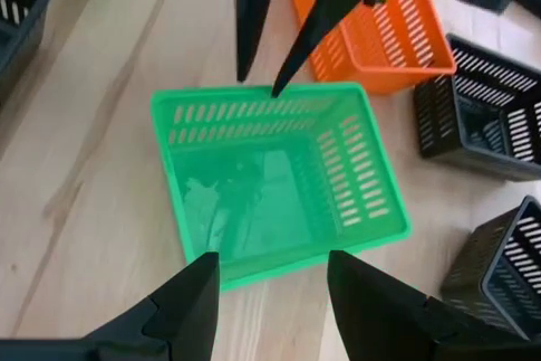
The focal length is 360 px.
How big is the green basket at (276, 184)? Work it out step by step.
True size ≈ 11.0 cm
Edge pixels: (253, 86), (305, 266)
Size in the image = √((305 - 253)² + (266 - 86)²) = 187 px
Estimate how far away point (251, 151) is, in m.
0.272
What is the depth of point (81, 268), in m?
0.212
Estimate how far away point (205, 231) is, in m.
0.244
